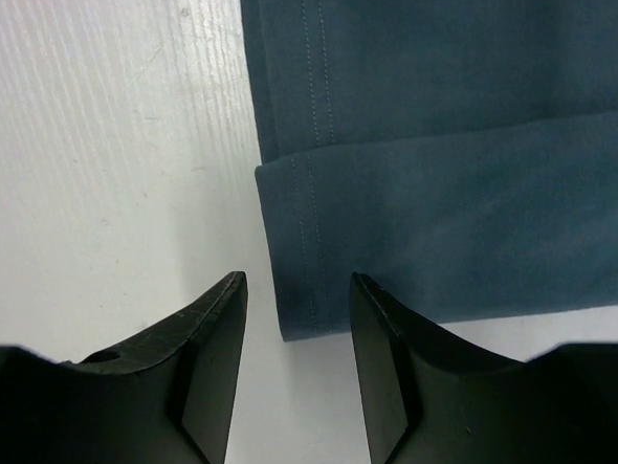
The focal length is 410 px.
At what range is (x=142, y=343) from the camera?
82mm

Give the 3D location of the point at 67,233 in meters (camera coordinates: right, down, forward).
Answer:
(-0.111, 0.001, 0.185)

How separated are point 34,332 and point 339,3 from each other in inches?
8.17

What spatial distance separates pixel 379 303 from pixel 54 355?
18.1cm

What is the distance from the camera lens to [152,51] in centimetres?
15.9

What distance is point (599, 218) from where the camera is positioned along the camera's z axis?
6.17 inches

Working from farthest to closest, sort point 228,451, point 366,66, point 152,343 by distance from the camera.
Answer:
point 228,451 → point 366,66 → point 152,343

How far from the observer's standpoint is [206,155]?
16.9 centimetres

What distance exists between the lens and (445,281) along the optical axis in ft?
0.554

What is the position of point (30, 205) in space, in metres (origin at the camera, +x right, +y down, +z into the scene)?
(-0.127, -0.012, 0.182)

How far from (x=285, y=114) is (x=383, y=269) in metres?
0.074

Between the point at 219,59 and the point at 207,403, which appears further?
the point at 219,59

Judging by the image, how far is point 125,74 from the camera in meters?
0.162

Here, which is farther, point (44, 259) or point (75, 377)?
point (44, 259)

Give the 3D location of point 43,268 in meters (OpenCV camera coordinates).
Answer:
(-0.126, 0.017, 0.191)

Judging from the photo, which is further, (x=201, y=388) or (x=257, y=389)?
(x=257, y=389)

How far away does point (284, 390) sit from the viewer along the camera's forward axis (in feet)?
0.655

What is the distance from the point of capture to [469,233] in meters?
0.163

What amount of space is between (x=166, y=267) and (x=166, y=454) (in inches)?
4.96

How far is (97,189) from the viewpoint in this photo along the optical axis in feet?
0.582

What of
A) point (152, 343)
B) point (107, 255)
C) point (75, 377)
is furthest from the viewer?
point (107, 255)

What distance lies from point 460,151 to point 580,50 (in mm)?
51

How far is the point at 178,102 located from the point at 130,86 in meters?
0.021
